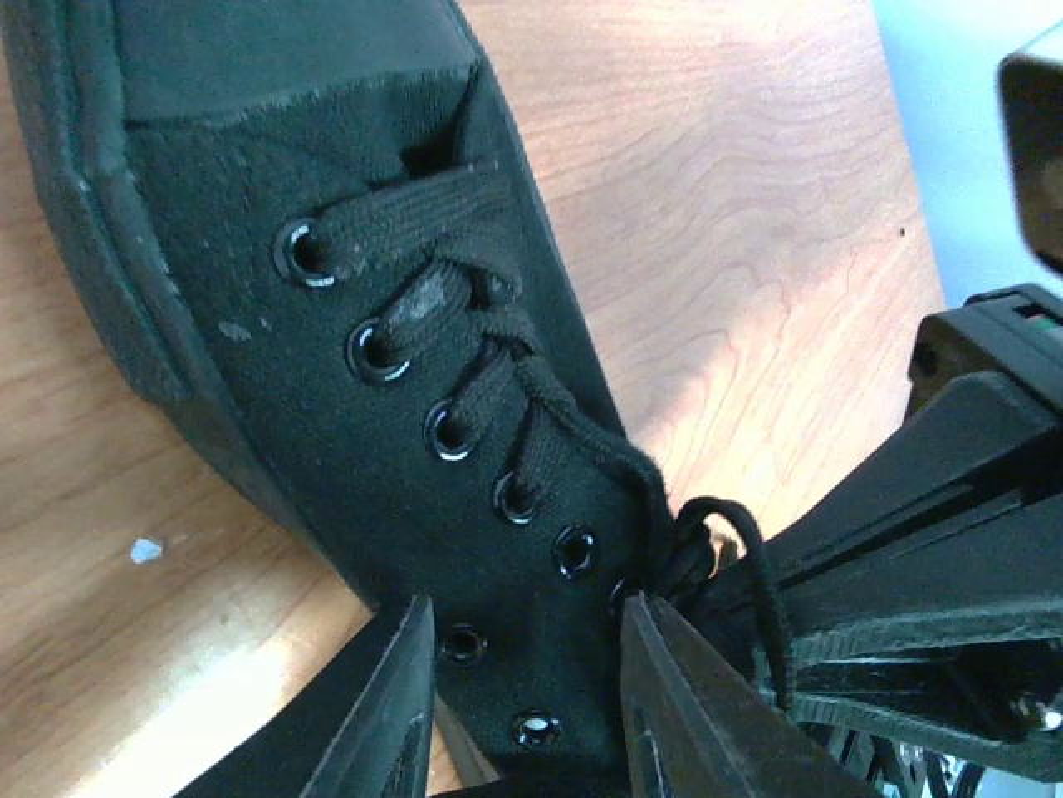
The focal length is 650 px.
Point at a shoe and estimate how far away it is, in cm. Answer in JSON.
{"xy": [289, 198], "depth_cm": 8.5}
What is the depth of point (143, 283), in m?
0.083
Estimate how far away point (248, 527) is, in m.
0.120
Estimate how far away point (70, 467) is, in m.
0.102
